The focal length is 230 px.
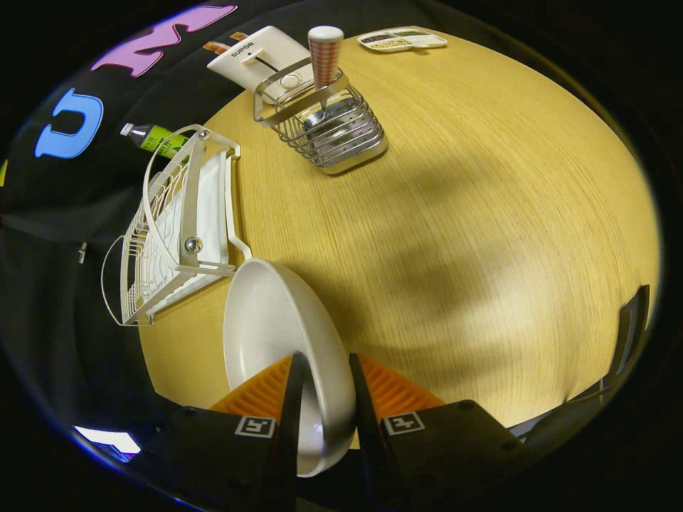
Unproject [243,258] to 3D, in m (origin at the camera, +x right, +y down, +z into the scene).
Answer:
(-0.109, 0.003, 0.245)

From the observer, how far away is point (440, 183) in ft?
0.53

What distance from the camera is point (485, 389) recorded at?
0.368ft

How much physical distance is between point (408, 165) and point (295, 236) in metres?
0.13

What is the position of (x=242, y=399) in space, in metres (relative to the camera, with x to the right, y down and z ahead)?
(-0.044, 0.075, 0.080)

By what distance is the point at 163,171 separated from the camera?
29.2 cm

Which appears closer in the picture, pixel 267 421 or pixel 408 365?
pixel 267 421

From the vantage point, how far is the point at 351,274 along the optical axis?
182 millimetres

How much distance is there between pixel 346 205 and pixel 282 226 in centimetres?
7.5

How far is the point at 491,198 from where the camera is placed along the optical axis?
13.9cm

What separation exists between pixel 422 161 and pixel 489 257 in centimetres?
10.2

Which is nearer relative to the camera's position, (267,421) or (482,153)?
(267,421)

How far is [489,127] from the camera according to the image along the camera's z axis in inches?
5.68

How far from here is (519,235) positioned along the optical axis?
125 millimetres

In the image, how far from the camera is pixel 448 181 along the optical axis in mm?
157

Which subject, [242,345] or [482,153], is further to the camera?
[242,345]

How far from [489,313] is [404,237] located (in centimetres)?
8.7
